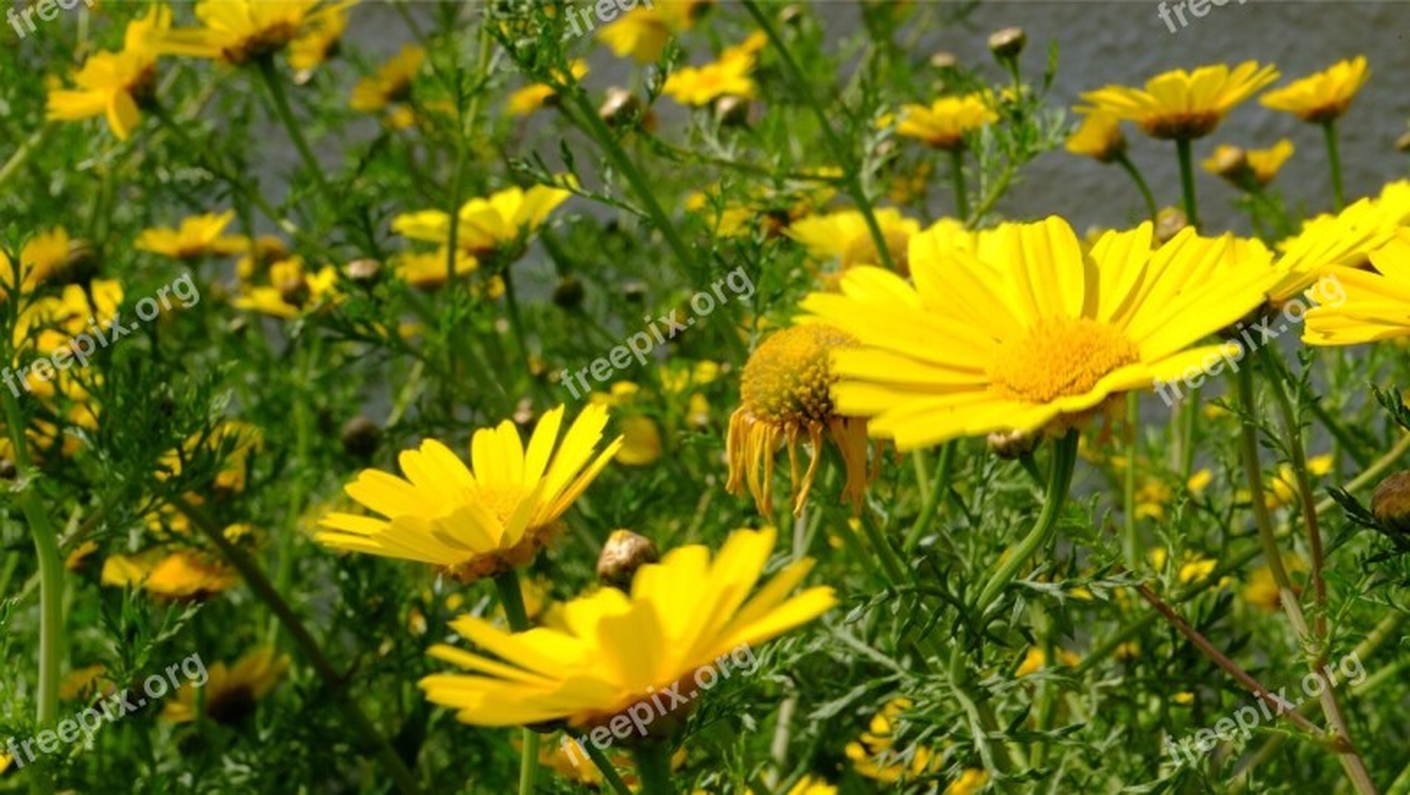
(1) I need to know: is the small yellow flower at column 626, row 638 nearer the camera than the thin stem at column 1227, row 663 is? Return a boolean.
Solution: True
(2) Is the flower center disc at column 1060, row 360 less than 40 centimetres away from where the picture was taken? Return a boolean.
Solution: True
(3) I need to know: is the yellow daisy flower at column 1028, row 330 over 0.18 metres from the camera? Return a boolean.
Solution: True
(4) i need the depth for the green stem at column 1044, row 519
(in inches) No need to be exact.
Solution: 11 inches or so.
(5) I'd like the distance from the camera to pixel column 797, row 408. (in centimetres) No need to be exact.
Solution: Depth: 31 centimetres.
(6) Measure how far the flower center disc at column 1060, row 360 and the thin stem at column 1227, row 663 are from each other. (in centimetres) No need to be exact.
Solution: They're about 6 centimetres apart.
